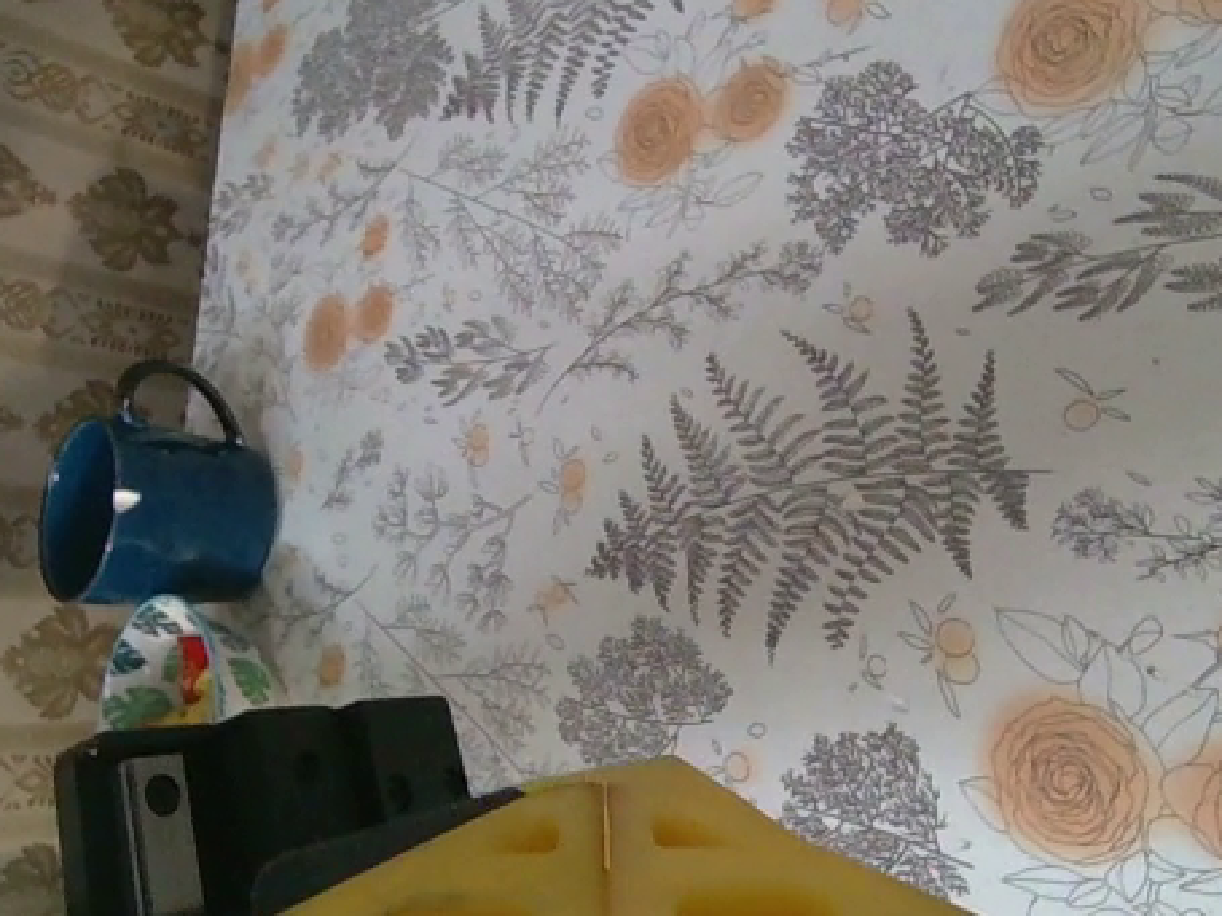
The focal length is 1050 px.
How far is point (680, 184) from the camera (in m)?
0.373
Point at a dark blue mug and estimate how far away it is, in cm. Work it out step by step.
Position in the image: (151, 511)
Edge pixels: (47, 482), (275, 482)
Size in the image = 275 - 47 = 228 px
Real size ~ 11.1 cm
Depth = focal length * real size / size in the image = 1050 * 11.1 / 228 = 51.1 cm
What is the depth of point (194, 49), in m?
0.720
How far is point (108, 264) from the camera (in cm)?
67.1
